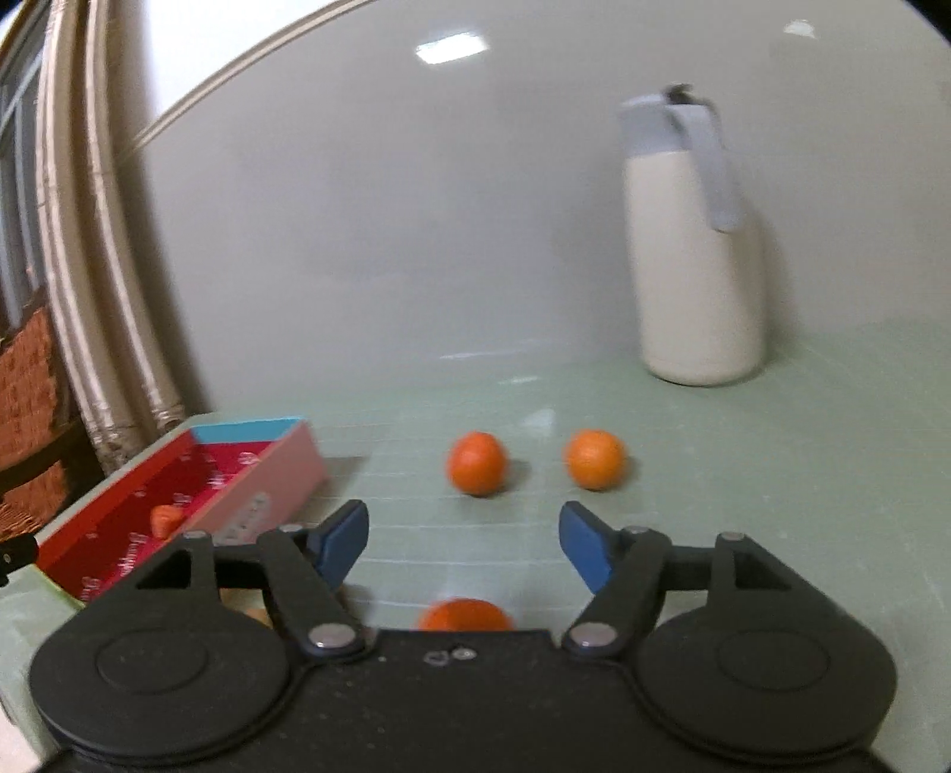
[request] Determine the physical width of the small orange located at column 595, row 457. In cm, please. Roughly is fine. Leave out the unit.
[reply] 4
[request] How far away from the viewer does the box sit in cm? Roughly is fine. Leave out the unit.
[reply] 26
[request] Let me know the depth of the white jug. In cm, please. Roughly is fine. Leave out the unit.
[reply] 30
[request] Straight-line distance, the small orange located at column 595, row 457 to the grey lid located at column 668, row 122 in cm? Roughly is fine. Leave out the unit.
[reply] 27
